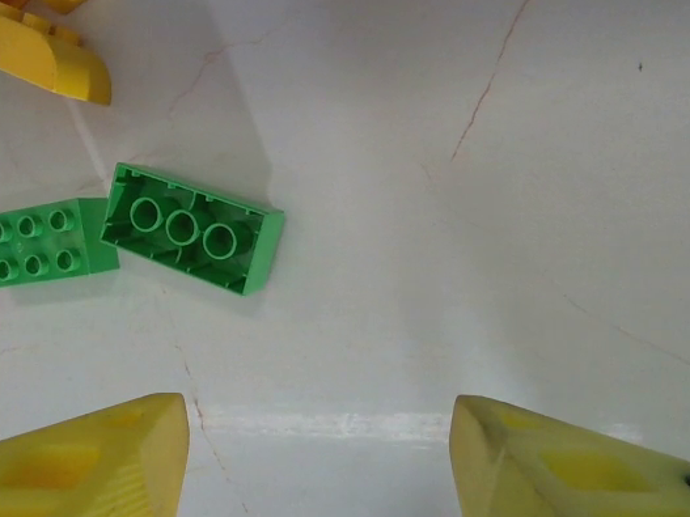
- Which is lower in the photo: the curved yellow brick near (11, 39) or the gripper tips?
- The gripper tips are lower in the photo.
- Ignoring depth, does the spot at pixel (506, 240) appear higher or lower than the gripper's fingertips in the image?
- The spot at pixel (506, 240) is higher in the image.
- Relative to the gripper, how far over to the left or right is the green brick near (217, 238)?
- The horizontal offset in the image from the tool tip to the green brick near (217, 238) is 3.7 cm to the left.
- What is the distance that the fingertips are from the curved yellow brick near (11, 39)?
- The curved yellow brick near (11, 39) is located 18.4 cm from the end effector's fingertips.
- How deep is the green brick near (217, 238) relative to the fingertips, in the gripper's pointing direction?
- Along the gripper's pointing direction, the green brick near (217, 238) lies ahead of the fingertips by 9.9 cm.
